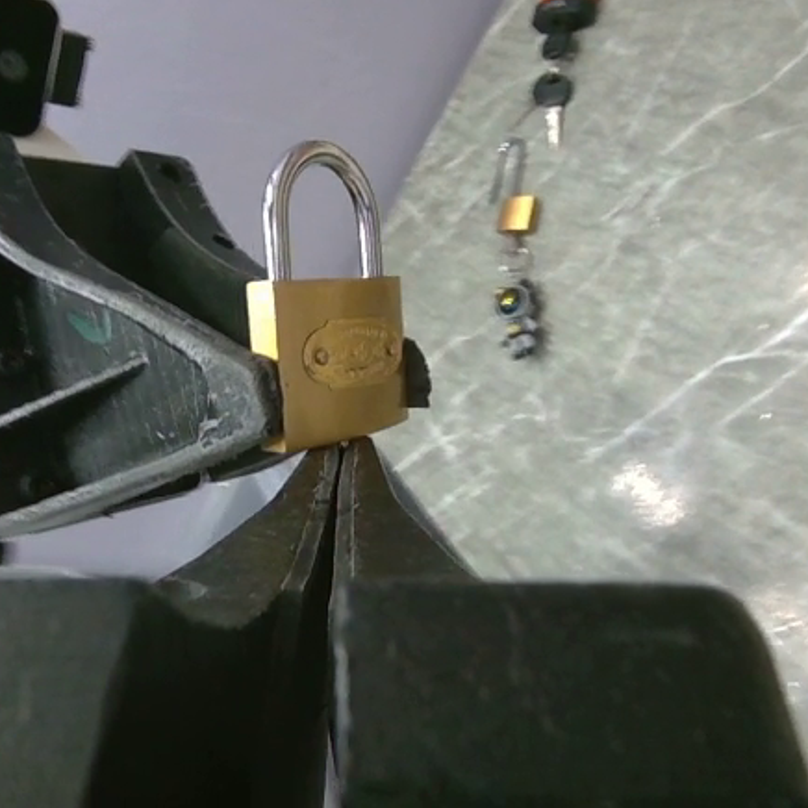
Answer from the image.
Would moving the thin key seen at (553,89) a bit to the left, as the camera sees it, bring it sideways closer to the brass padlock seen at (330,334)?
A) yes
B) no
A
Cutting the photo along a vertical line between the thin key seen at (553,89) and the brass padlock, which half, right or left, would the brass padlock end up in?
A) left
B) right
A
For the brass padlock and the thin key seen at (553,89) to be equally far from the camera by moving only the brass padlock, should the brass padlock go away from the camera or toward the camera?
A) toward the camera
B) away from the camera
B
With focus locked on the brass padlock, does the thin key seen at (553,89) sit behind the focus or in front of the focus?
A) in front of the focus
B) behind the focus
B
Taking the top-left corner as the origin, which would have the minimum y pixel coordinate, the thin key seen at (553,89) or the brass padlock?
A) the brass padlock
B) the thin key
B
